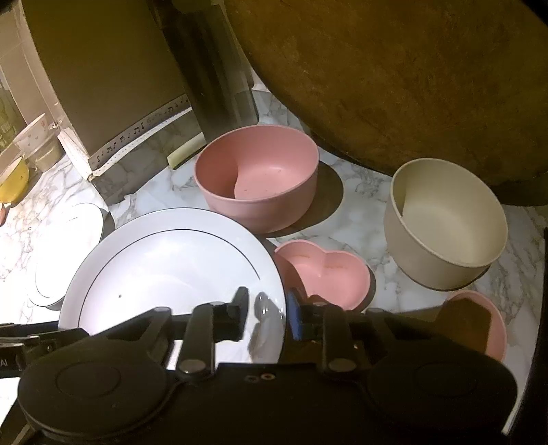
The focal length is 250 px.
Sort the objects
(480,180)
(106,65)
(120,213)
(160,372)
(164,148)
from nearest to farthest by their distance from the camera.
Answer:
1. (160,372)
2. (480,180)
3. (106,65)
4. (120,213)
5. (164,148)

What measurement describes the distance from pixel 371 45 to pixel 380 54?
0.035 feet

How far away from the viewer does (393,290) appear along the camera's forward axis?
18.5 centimetres

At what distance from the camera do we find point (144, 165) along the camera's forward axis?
29.7 cm

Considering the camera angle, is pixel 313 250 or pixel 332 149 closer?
pixel 313 250

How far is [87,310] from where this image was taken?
0.18m

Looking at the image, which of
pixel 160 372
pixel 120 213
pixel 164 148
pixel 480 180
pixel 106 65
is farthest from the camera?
pixel 164 148

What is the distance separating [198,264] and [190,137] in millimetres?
203

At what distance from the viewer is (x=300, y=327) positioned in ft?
0.32

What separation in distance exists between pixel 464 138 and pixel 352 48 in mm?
131

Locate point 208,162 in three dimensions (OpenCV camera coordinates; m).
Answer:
(-0.059, -0.069, 0.236)

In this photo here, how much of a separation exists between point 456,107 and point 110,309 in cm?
36.5

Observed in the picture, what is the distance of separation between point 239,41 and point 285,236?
0.20 m

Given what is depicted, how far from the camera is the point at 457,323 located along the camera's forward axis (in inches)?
5.30

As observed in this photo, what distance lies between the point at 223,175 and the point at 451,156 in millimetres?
236

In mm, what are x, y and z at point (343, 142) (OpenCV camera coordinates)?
(78, -96, 252)

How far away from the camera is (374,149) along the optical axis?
0.24m

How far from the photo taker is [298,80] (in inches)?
8.39

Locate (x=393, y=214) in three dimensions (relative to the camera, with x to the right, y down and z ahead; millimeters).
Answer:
(89, -13, 167)

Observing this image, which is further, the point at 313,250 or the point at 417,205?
the point at 417,205

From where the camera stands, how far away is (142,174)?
0.985 feet

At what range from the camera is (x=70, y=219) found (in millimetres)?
294
